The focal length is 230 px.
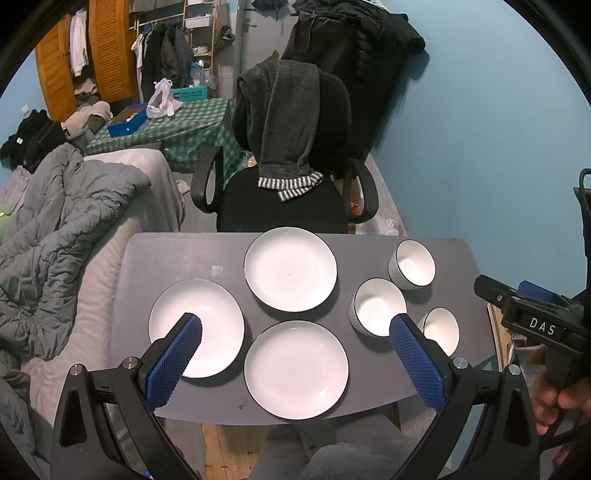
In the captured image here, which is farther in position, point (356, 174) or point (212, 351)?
point (356, 174)

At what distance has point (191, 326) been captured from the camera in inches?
3.82

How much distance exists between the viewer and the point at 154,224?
915 millimetres

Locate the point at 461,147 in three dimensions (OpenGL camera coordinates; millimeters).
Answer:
(551, 337, -547)

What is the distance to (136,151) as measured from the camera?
89.0cm

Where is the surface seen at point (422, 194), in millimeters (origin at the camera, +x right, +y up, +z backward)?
(514, 222, -797)

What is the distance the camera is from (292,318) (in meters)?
0.400

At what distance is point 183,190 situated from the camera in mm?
1337

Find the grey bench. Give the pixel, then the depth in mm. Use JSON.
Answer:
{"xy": [184, 258], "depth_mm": 424}

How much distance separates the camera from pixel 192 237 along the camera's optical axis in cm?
45.0

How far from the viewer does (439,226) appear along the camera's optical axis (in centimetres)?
71.6

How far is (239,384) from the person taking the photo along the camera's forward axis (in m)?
0.325

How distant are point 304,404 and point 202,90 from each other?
202.9 centimetres

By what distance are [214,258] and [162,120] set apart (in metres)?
1.382

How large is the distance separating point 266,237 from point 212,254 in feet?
0.387

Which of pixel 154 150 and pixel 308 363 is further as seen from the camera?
pixel 154 150

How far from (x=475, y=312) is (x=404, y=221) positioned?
561 mm

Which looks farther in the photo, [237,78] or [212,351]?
[237,78]
